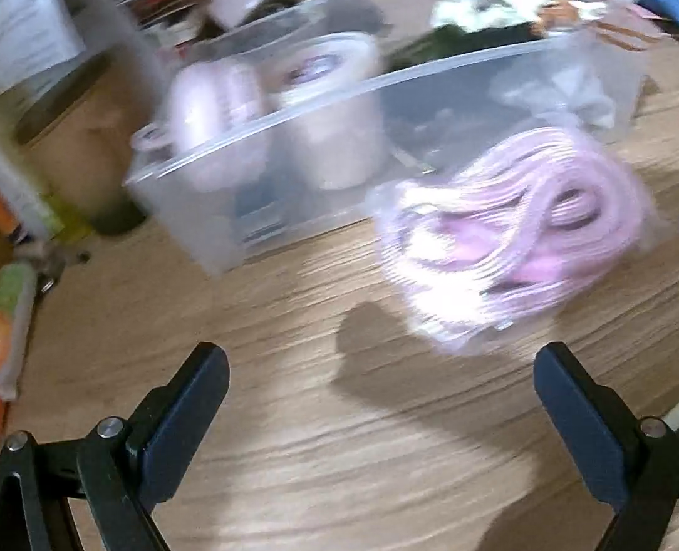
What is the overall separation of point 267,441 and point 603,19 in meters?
0.22

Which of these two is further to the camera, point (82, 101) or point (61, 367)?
point (61, 367)

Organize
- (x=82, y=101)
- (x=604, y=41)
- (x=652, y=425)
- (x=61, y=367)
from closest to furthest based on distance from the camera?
(x=652, y=425)
(x=604, y=41)
(x=82, y=101)
(x=61, y=367)

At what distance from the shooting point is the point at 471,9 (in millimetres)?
157

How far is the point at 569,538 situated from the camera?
0.09 metres

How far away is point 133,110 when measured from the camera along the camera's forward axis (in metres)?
0.22

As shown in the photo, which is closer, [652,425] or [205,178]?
[652,425]

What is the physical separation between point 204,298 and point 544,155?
0.18m

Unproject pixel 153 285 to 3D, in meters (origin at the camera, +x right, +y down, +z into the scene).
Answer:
(-0.114, 0.008, 0.216)

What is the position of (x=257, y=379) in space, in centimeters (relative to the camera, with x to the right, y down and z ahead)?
(-3.6, 4.5, 16.2)

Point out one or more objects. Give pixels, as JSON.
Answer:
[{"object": "bagged pink coiled cord", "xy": [513, 235]}, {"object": "clear plastic bin", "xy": [382, 109]}]

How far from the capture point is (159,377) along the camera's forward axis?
7.01 inches

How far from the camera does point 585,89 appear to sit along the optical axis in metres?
0.14

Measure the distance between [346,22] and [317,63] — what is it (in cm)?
10.7

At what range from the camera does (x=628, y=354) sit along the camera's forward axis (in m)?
0.12

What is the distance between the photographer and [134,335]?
0.20 meters

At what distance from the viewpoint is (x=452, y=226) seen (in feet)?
0.43
